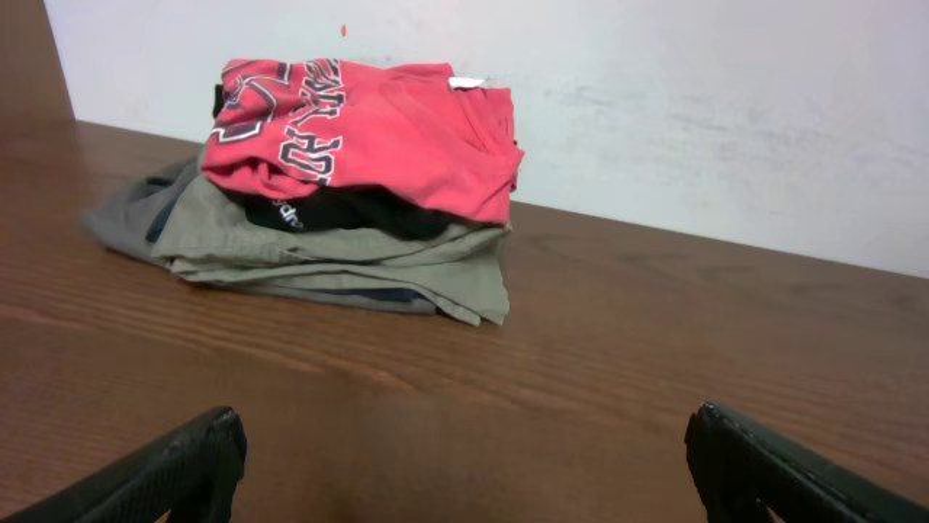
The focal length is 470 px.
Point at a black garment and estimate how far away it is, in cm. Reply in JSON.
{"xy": [340, 208], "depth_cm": 36.3}
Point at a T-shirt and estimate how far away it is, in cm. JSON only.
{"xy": [330, 122], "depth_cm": 36.4}
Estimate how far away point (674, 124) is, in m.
0.570
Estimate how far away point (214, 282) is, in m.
0.362
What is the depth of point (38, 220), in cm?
41.9
